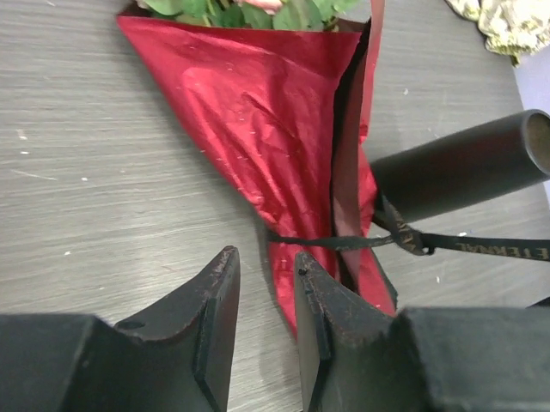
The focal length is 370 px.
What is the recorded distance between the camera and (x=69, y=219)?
13.66 inches

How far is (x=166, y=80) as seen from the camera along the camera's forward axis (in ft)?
1.195

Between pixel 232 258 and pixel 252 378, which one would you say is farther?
pixel 252 378

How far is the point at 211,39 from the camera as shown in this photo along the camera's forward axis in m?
0.373

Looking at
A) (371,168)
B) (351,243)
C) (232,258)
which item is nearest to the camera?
(232,258)

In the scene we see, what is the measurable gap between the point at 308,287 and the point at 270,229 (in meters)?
0.318

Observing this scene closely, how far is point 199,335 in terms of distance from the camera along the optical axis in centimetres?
6.7

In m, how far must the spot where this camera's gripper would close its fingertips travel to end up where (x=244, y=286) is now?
0.275

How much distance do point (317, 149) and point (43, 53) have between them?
29.1 cm

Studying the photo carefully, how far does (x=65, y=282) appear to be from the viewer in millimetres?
336

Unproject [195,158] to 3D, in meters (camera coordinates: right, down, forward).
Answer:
(-0.089, -0.053, 0.415)

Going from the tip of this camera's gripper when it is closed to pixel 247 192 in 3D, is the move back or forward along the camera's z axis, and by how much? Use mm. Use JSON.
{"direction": "forward", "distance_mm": 233}

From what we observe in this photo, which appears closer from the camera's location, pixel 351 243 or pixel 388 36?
pixel 351 243

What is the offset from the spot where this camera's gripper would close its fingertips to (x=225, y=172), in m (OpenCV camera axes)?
(-0.046, -0.053, 0.228)

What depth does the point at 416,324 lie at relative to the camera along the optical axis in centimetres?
3.3

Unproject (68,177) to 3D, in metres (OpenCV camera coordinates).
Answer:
(-0.199, -0.028, 0.353)

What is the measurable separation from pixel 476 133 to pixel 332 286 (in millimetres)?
356

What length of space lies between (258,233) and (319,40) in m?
0.215

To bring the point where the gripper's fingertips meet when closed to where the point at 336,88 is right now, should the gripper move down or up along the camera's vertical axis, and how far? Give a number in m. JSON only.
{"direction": "up", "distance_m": 0.134}

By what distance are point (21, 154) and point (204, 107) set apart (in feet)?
0.575

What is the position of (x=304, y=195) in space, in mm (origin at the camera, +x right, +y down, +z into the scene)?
(32, -11, 402)

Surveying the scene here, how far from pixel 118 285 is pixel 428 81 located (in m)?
0.568

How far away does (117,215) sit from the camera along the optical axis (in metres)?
0.367

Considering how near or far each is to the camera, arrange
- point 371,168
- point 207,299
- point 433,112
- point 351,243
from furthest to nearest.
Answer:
point 433,112 > point 371,168 > point 351,243 > point 207,299

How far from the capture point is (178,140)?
1.342 ft

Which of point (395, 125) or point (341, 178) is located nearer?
point (341, 178)

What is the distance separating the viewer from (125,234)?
36.7cm
